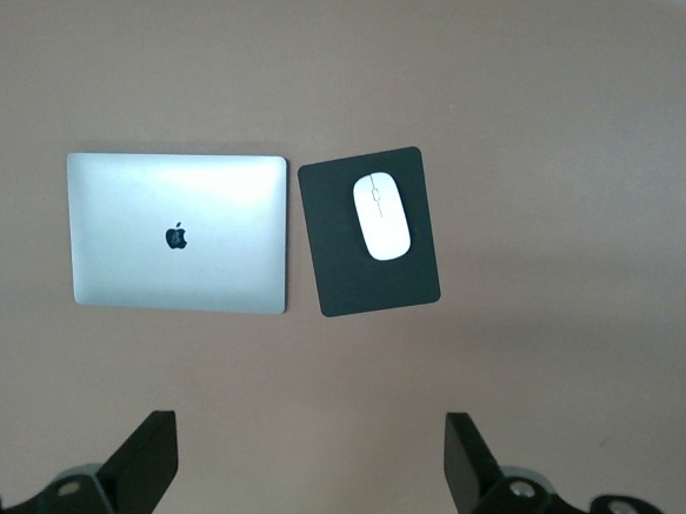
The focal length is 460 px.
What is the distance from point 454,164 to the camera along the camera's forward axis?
1.957 ft

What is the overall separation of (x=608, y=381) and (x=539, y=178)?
0.969 ft

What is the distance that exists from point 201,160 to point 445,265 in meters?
0.354

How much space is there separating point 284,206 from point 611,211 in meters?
0.427

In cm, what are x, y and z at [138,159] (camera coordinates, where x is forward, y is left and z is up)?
(61.2, 27.6, 13.2)

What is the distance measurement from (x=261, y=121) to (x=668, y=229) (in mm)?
550

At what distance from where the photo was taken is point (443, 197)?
603 millimetres

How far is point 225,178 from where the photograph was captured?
607 mm

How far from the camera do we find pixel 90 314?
2.137 feet

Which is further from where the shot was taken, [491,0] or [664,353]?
[664,353]

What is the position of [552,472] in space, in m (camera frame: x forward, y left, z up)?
(0.640, -0.297, -0.306)

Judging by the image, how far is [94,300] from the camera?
64.6cm

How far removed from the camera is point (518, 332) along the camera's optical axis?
2.031 feet

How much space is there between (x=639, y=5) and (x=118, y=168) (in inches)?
27.41

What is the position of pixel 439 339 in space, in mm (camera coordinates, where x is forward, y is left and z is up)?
(627, -132, -113)

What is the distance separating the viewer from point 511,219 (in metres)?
0.601

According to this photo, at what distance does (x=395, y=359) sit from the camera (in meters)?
0.633

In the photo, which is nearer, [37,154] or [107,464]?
[107,464]

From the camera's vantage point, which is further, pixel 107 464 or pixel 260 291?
pixel 260 291

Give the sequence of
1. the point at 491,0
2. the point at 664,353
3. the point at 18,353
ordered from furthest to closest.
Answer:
the point at 18,353, the point at 664,353, the point at 491,0

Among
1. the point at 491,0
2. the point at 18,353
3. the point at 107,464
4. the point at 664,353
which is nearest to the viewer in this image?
the point at 107,464

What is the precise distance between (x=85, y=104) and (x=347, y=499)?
671 millimetres

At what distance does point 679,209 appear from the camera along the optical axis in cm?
58.7
